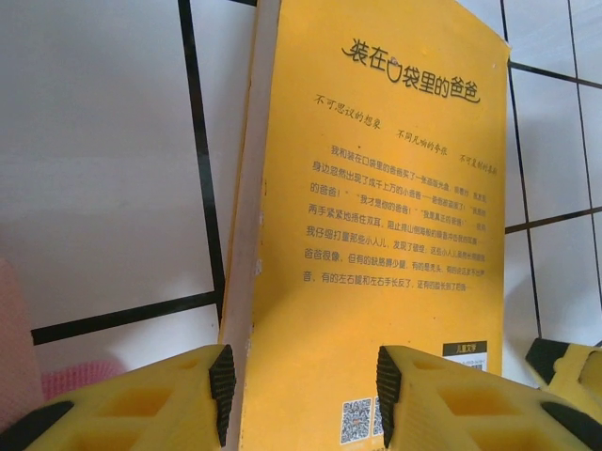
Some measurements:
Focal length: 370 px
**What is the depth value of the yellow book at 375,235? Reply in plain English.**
Relative to the camera, the yellow book at 375,235 sits at a depth of 0.135 m.

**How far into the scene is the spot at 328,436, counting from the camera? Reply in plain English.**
Looking through the camera, the spot at 328,436 is about 0.118 m away.

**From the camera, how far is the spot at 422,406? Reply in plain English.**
The spot at 422,406 lies at roughly 0.065 m from the camera.

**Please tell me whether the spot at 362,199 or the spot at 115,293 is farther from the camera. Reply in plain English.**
Ranking the spot at 362,199 and the spot at 115,293 by depth, the farther comes out as the spot at 362,199.

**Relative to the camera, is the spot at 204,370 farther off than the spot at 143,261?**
No

